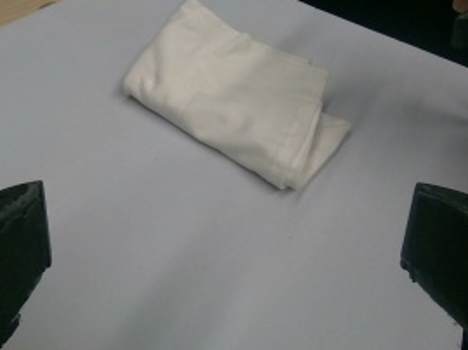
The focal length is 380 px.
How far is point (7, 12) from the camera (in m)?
0.466
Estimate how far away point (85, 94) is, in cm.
35.8
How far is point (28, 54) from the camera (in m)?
0.386
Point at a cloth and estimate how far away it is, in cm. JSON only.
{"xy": [233, 94], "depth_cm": 34.7}
